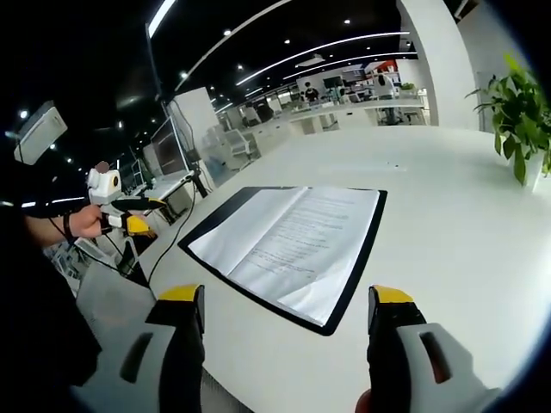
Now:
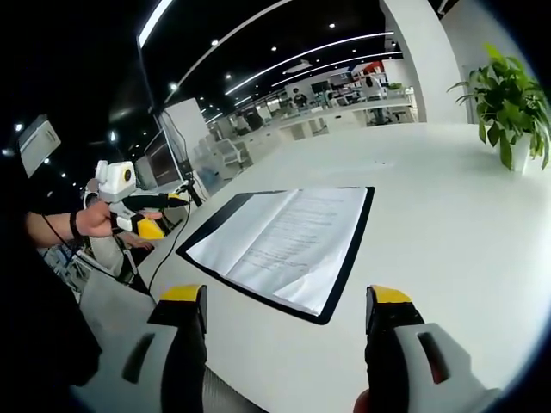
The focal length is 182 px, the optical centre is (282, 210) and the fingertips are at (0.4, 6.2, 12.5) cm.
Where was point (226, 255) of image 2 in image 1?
[229, 253]
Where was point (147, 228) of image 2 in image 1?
[136, 225]
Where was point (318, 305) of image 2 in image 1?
[323, 316]
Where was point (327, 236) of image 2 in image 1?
[337, 240]
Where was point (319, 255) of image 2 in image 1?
[328, 262]
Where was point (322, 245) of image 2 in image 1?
[331, 250]
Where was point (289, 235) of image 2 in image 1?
[296, 236]
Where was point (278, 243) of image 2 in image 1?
[284, 245]
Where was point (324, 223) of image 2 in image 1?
[334, 226]
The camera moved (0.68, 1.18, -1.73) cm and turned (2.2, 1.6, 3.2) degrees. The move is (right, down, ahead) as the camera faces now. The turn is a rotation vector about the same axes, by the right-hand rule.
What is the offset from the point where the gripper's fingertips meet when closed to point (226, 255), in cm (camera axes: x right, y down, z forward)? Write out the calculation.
In image 1: (229, 253)
Lens distortion: small
With the camera's turn undone = (229, 253) rotated by (-2.2, -1.6, -3.2) degrees = (226, 264)
Shift in y = 264 - 255 = 9 px, too small to triangulate
Depth ~ 36.2 cm
Right of the camera ~ -11.6 cm
Down from the camera ~ 9.4 cm
From the fingertips = (right, down, depth) - fingertips = (-11.6, 9.4, 36.2) - (0.4, 6.2, 12.5) = (-12.0, 3.2, 23.7) cm
Between the fingers? no
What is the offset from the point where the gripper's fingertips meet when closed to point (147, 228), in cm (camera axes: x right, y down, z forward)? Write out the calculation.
In image 1: (136, 225)
Lens distortion: too large to triangulate
Depth ~ 21.9 cm
Right of the camera ~ -20.3 cm
Down from the camera ~ 2.7 cm
From the fingertips = (right, down, depth) - fingertips = (-20.3, 2.7, 21.9) - (0.4, 6.2, 12.5) = (-20.7, -3.5, 9.4) cm
Between the fingers? no
